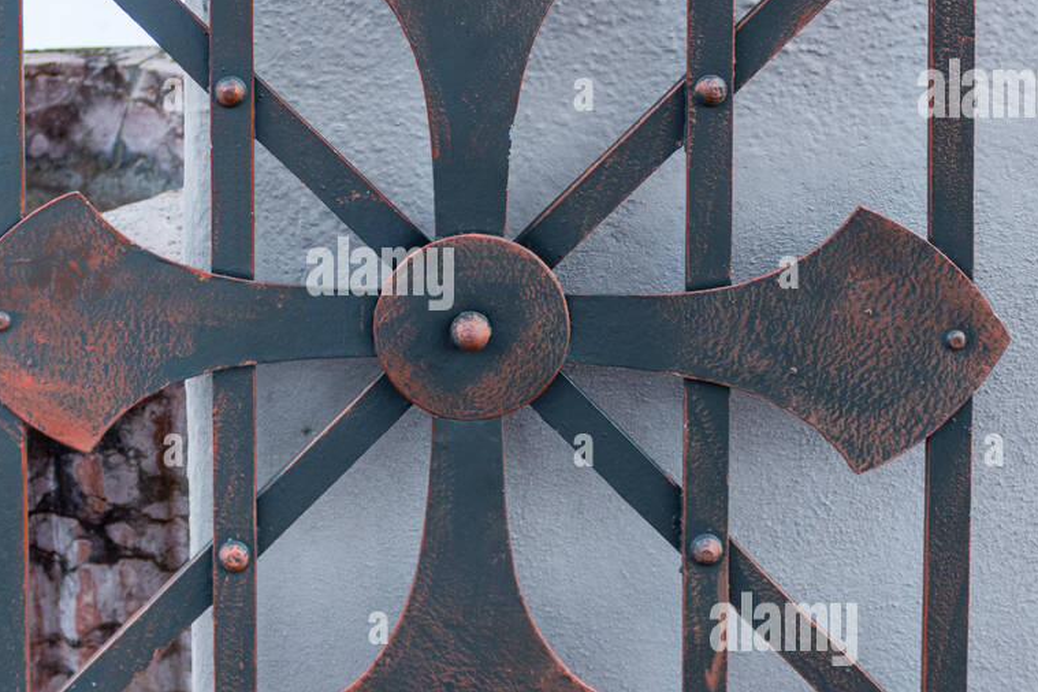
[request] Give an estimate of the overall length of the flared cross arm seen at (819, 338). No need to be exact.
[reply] 21 centimetres.
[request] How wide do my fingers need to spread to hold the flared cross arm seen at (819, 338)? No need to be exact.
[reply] 11 centimetres.
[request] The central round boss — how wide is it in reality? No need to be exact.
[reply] 9 centimetres.
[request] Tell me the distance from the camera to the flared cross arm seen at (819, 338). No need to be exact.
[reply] 102 centimetres.
